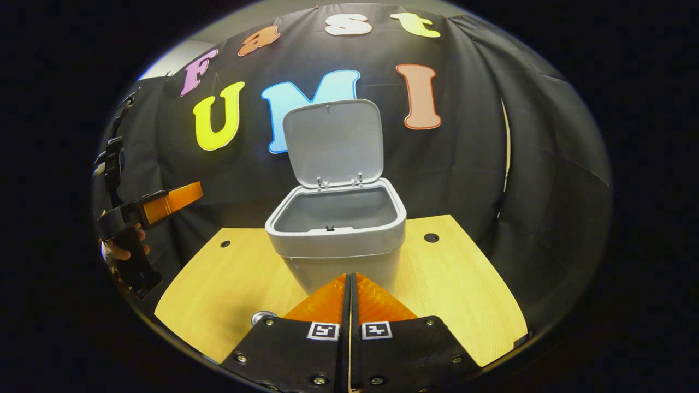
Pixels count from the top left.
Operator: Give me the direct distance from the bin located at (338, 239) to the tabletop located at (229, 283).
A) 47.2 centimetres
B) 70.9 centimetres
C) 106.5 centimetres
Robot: A
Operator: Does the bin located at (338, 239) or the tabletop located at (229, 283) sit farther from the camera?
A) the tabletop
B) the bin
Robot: A
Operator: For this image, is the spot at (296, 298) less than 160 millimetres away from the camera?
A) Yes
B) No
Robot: B
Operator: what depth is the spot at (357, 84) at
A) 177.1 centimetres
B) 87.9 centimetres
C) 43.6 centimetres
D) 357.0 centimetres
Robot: C
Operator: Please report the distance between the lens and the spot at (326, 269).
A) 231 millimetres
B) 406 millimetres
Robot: A
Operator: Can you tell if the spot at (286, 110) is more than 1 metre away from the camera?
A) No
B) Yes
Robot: A
